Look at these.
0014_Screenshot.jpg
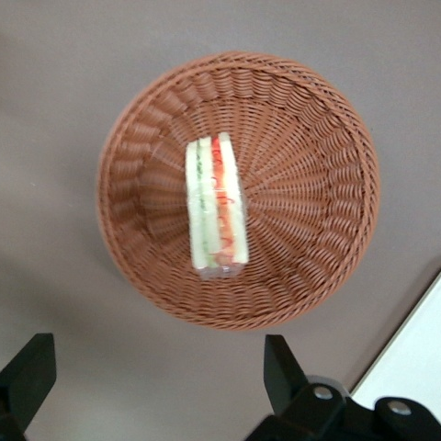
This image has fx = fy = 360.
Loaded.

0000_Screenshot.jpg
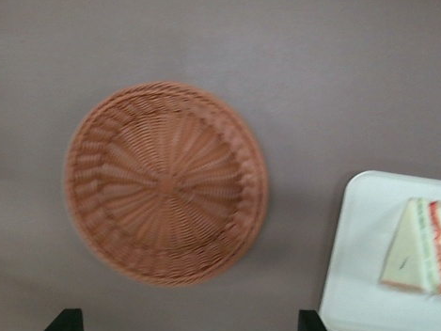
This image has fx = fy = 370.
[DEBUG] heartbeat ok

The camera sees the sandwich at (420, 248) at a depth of 49.1 cm.
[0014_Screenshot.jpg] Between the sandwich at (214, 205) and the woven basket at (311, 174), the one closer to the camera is the sandwich.
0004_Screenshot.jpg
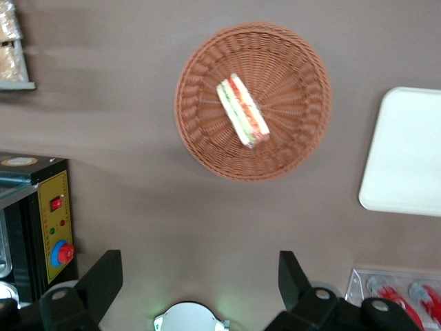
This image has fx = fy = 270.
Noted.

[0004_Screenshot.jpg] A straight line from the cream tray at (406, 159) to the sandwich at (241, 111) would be 38.9 cm long.
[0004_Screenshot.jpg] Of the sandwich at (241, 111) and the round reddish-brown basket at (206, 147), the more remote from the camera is the round reddish-brown basket.
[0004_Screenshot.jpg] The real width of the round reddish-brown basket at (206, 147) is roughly 29.0 cm.
